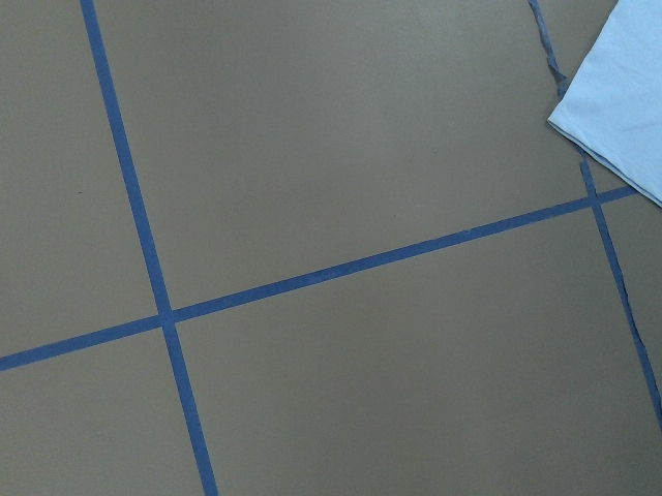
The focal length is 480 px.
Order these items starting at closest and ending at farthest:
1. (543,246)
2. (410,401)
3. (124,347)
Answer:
(124,347)
(410,401)
(543,246)

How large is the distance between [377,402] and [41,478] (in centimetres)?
26.0

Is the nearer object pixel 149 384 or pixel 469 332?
pixel 149 384

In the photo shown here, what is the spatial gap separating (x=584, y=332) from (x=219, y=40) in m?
0.416

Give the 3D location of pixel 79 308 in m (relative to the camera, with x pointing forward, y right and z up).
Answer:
(0.369, -0.194, -0.044)

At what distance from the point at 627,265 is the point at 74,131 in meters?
0.502

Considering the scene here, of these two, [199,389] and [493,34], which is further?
[493,34]

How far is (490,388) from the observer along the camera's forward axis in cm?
42.0

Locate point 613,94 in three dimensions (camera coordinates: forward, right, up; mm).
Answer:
(473, 279, 154)

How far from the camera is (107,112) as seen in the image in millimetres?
387

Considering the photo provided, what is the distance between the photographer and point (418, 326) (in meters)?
0.414

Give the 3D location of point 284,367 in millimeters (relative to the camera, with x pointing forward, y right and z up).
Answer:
(391, -38, -95)

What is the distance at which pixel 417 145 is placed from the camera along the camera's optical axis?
16.98 inches

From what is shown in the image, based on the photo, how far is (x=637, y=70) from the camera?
481 millimetres

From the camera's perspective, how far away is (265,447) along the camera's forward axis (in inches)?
15.05

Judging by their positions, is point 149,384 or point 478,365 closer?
point 149,384

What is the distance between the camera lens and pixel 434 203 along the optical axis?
42.9 centimetres

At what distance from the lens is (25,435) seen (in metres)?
0.354

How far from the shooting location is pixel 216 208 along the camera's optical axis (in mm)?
395

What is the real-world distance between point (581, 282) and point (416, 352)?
17.3cm

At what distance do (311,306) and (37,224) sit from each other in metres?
0.222

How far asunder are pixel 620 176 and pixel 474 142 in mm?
152

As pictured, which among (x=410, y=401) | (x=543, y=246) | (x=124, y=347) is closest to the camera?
(x=124, y=347)
